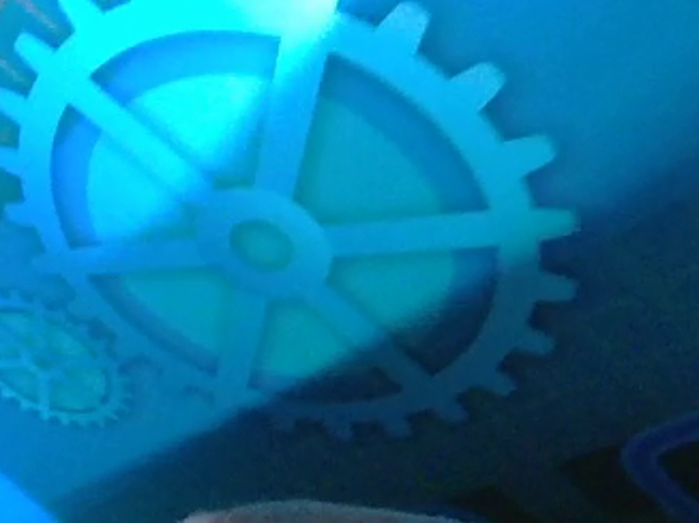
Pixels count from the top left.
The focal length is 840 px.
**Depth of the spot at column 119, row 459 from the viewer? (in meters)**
Around 0.571 m.

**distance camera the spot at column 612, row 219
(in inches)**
Around 13.8 in.

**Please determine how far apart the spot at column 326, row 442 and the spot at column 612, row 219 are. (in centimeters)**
Around 22.6 cm.

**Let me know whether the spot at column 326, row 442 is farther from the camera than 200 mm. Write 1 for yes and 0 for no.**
1

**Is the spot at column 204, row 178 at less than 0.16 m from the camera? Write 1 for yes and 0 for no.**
0

